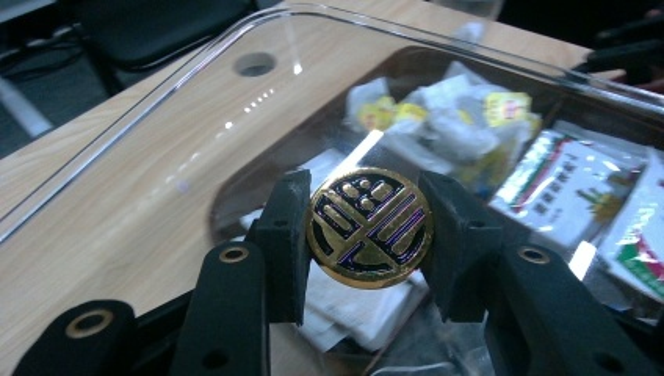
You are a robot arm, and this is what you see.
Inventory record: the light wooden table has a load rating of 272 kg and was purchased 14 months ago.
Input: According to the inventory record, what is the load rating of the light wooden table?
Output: The load rating of the light wooden table is 272 kg.
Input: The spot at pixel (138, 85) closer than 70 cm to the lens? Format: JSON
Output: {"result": true}
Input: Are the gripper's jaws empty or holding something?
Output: Holding something
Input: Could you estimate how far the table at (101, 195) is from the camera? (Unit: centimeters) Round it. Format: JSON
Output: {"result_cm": 28}
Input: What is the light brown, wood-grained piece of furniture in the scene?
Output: A table
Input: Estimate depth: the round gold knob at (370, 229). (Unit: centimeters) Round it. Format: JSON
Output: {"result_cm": 9}
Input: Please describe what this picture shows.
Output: A black gripper holds a round gold and dark patterned piece above a clear-lidded container of packaged items on a light wooden table.
